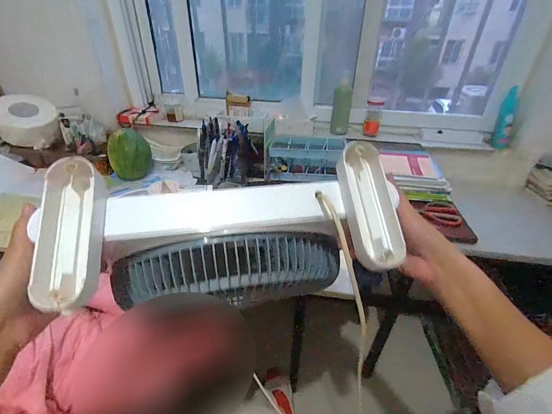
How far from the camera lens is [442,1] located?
1.196 metres

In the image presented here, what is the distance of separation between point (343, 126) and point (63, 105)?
1.116 metres

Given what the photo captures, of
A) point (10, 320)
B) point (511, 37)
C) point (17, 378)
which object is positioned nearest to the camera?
point (10, 320)

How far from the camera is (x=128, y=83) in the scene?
1.219 meters

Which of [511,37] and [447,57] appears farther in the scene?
[447,57]

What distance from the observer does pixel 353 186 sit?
1.109ft

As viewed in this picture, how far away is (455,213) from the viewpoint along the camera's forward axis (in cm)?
83.0

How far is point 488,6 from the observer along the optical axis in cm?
109.8

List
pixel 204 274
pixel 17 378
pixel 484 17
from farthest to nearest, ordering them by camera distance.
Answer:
pixel 484 17 > pixel 17 378 > pixel 204 274

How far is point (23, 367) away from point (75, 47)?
44.25 inches

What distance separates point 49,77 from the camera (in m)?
1.136

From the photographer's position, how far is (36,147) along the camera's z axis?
1.068 m

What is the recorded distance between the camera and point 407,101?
1339mm

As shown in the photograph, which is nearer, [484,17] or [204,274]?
[204,274]

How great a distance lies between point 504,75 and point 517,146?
0.837ft

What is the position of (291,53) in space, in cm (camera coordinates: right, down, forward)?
(6.0, -59.0, 111.2)

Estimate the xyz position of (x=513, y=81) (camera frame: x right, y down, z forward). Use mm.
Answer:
(816, -431, 995)

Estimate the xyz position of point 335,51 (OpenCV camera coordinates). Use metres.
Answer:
(0.215, -0.565, 1.050)

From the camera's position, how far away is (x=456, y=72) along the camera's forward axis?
1.207 meters

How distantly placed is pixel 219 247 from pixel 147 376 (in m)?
0.471

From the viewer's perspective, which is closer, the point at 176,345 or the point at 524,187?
the point at 176,345

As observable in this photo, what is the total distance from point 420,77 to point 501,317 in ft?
4.172

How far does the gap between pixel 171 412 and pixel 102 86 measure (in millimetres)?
1155
